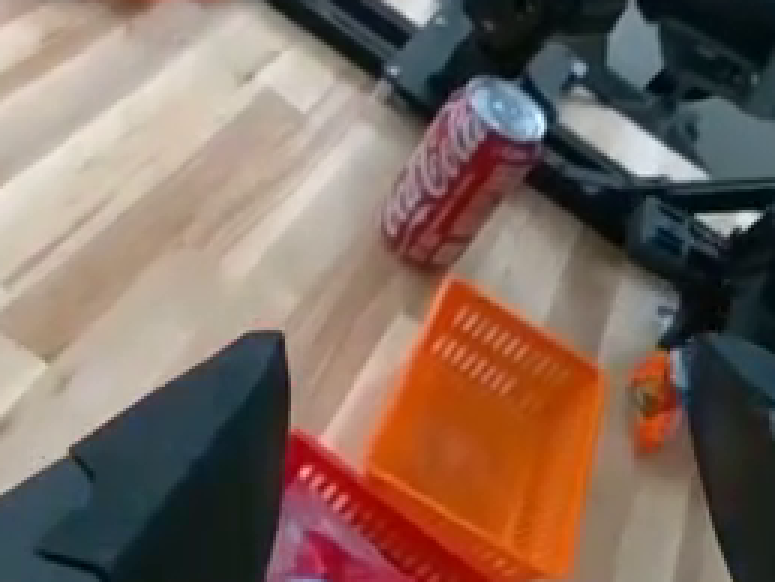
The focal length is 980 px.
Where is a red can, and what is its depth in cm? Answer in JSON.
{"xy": [476, 157], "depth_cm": 58.5}
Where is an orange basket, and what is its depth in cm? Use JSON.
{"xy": [488, 430], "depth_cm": 58.1}
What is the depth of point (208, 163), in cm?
62.5
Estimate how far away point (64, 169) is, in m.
0.567
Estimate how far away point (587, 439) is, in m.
0.535
